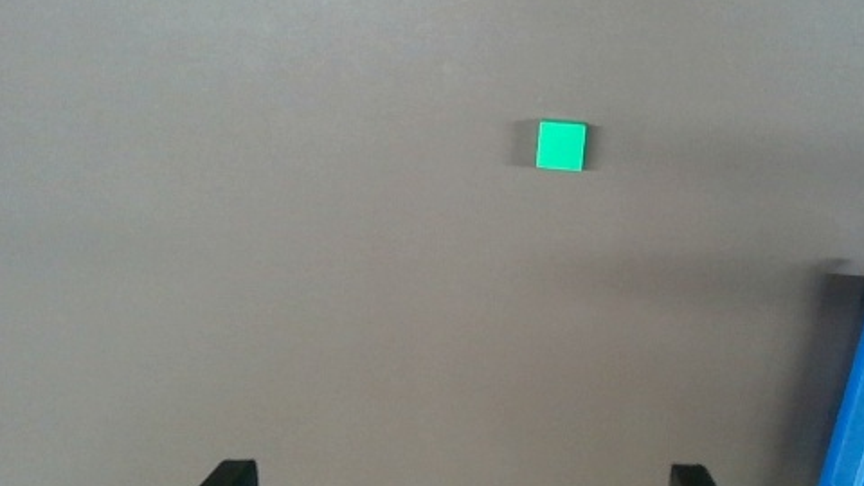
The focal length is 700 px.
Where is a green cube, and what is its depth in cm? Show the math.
Location: (562, 139)
Endpoints: (559, 170), (563, 121)
Apparent span = √((563 - 559)² + (170 - 121)²) = 49 px
Real span ≈ 3.7 cm
Depth = focal length · real span / apparent span = 700 · 3.7 / 49 = 52.9 cm
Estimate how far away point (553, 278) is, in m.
0.597
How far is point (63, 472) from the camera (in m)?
0.670
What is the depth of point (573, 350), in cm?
61.3
